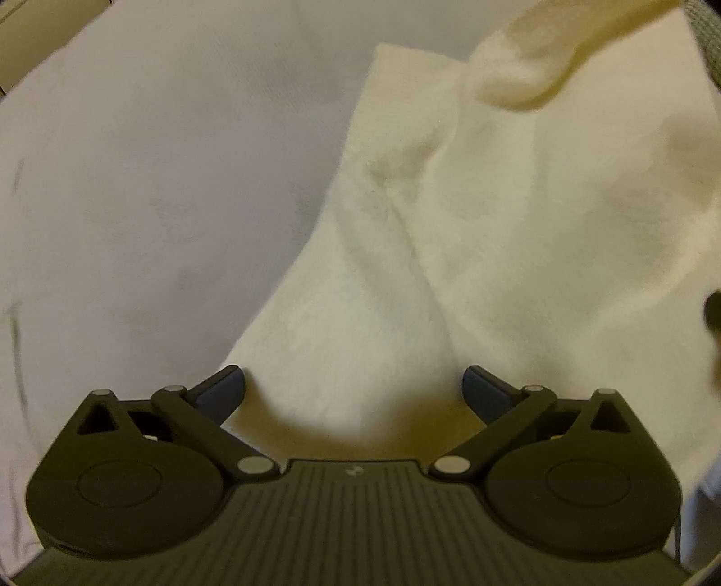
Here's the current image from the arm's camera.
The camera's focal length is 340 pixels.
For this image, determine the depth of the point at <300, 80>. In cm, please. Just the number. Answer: 22.8
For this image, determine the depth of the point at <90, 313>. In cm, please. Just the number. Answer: 20.2
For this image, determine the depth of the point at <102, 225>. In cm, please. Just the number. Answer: 21.1
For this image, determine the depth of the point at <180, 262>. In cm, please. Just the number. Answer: 20.6
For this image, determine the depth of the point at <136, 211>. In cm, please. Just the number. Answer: 21.1
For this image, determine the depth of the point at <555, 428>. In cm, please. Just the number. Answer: 8.1
